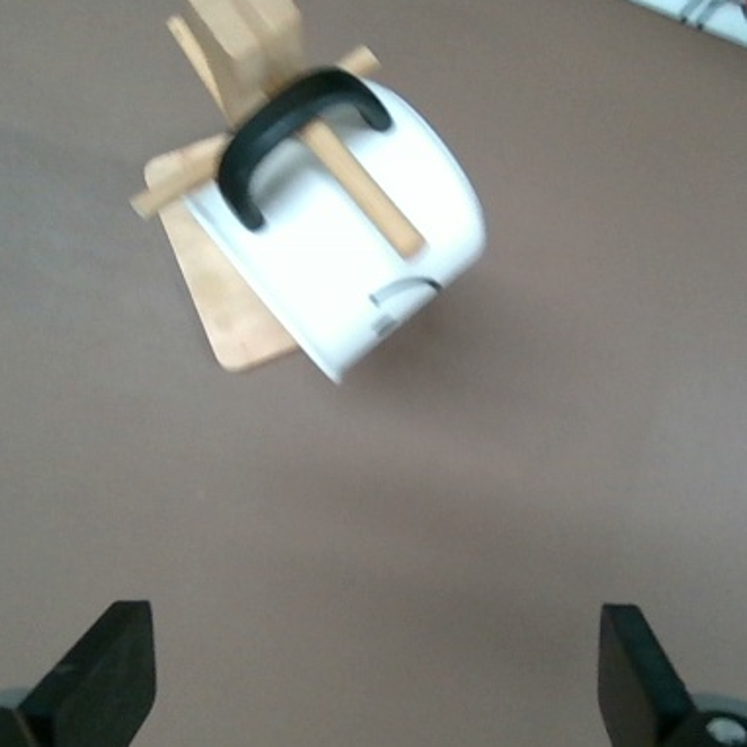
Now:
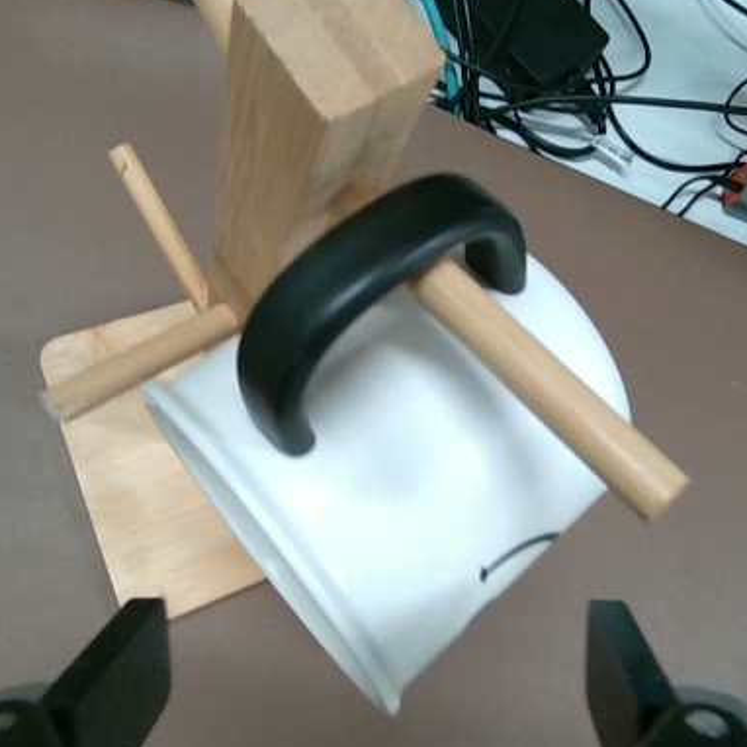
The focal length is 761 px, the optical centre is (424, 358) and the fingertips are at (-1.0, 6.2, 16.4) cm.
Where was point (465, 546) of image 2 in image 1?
[355, 284]
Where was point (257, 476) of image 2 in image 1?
[234, 244]
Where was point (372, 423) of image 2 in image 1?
[300, 213]
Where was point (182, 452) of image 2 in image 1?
[205, 235]
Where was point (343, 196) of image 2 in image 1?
[268, 83]
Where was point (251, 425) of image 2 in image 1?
[231, 216]
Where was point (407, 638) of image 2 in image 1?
[336, 338]
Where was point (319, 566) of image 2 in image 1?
[277, 297]
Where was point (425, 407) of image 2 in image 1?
[327, 202]
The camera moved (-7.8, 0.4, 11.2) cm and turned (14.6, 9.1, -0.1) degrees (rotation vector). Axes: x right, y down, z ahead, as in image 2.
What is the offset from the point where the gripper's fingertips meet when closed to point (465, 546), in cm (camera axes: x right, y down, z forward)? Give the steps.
Match in image 1: (355, 284)
Lens distortion: small
Without the rotation = (355, 284) rotated by (-14.6, -9.1, 0.1) degrees = (229, 480)
Parallax in x = 229 - 465 = -236 px
Pixels from centre = 229 - 424 = -195 px
Depth = (focal length * move right - pixels from centre * move ahead) / parallax = (761 * (-7.8) - (-195) * 11.2) / (-236) = (-5935.8 - (-2184)) / (-236) = -3751.8 / (-236) = 15.9 cm
Right of the camera = (x - centre x) * depth / focal length = (465 - 424) * 15.9 / 761 = 0.9 cm
Down from the camera = (y - centre y) * depth / focal length = (546 - 358) * 15.9 / 761 = 3.9 cm
Offset = (right, down, depth) - fingertips = (0.9, 3.9, 15.9) - (-1.0, 6.2, 16.4) = (1.9, -2.3, -0.5) cm
Would closing now pinch that exact spot? no
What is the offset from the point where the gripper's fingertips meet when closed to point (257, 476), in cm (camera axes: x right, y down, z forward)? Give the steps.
Match in image 1: (234, 244)
Lens distortion: small
Without the rotation = (234, 244) rotated by (-14.6, -9.1, 0.1) degrees = (100, 438)
Parallax in x = 100 - 257 = -157 px
Pixels from centre = 100 - 424 = -324 px
Depth = (focal length * move right - pixels from centre * move ahead) / parallax = (761 * (-7.8) - (-324) * 11.2) / (-157) = (-5935.8 - (-3628.8)) / (-157) = -2307 / (-157) = 14.7 cm
Right of the camera = (x - centre x) * depth / focal length = (257 - 424) * 14.7 / 761 = -3.2 cm
Down from the camera = (y - centre y) * depth / focal length = (476 - 358) * 14.7 / 761 = 2.3 cm
Offset = (right, down, depth) - fingertips = (-3.2, 2.3, 14.7) - (-1.0, 6.2, 16.4) = (-2.2, -3.9, -1.7) cm
Would closing now pinch that exact spot? no
